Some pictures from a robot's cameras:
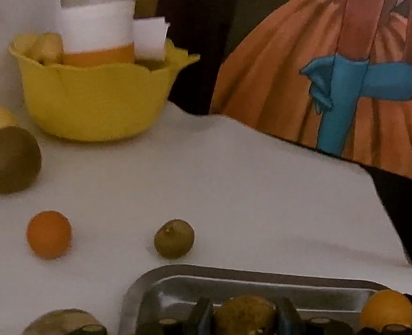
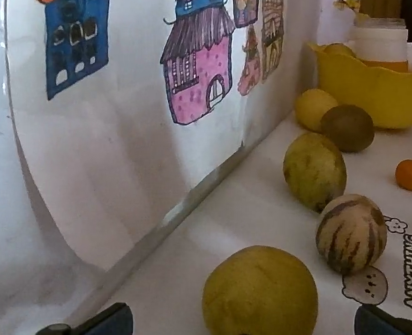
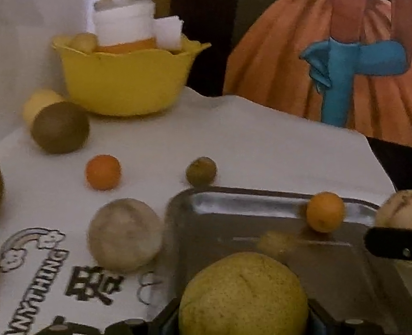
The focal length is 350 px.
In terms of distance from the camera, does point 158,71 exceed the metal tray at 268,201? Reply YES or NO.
YES

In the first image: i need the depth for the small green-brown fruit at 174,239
23.6 centimeters from the camera.

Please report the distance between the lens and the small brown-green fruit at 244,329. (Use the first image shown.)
Depth: 11.3 centimeters.

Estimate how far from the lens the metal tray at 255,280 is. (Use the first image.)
Approximately 22.0 centimeters.

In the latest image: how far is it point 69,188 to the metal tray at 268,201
Straight line: 18.1 centimeters.

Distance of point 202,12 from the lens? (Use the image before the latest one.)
I'd say 20.4 centimeters.

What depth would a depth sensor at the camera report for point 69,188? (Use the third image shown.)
30.1 centimeters, roughly.

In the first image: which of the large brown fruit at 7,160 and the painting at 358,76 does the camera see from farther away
The painting.

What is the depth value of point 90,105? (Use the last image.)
That's 43.0 centimeters.

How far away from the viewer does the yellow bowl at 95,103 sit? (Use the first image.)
Its depth is about 31.7 centimeters.

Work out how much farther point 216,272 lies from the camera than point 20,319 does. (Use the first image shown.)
by 5.0 centimeters

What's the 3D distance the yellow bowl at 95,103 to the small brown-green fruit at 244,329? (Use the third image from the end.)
Approximately 26.4 centimeters.

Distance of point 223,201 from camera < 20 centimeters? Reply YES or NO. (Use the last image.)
NO

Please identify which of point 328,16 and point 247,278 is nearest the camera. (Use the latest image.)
Point 247,278, it seems.

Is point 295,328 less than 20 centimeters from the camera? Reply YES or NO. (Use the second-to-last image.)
YES

